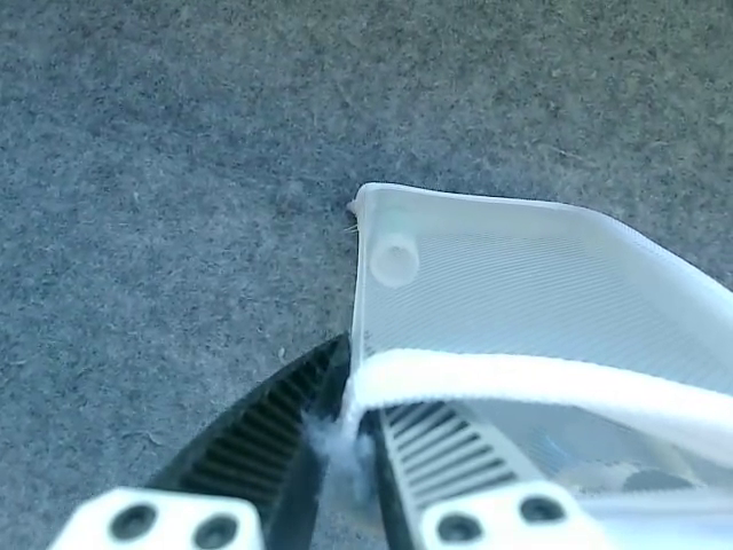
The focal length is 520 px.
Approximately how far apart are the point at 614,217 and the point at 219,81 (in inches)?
8.57

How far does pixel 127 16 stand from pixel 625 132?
0.875 feet

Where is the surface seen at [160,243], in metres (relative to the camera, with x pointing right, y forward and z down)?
(-0.106, 0.263, -0.016)

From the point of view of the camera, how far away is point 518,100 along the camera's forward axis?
0.27 metres

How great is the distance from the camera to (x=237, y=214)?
266 millimetres

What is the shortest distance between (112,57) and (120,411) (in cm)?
18.0

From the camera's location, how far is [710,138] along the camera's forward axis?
0.28m

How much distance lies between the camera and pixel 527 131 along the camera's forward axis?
0.898 feet

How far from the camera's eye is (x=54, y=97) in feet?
0.86

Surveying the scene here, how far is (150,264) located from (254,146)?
0.08 metres

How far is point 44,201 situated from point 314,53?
156mm

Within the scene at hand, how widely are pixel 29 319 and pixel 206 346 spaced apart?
0.09m

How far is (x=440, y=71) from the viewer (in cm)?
27.3

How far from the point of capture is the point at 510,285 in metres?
0.25

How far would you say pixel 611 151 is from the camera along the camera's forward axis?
275 millimetres

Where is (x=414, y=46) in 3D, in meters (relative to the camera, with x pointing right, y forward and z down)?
(0.023, 0.273, -0.120)

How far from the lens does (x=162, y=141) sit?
0.27 meters

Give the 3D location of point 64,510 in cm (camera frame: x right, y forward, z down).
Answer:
(-15.2, 25.7, 11.7)
